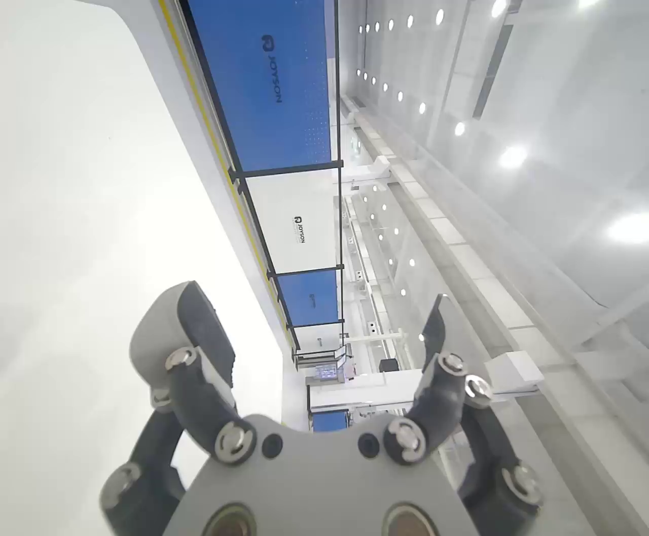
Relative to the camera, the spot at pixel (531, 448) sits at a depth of 2.86 m.
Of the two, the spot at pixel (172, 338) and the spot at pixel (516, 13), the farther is the spot at pixel (516, 13).
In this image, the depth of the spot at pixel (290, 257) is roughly 2.23 m.
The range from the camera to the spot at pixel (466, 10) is 3.17 m.
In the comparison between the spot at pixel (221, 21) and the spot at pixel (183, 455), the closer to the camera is the spot at pixel (183, 455).
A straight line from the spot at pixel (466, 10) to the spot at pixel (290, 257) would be 4.34 m long.
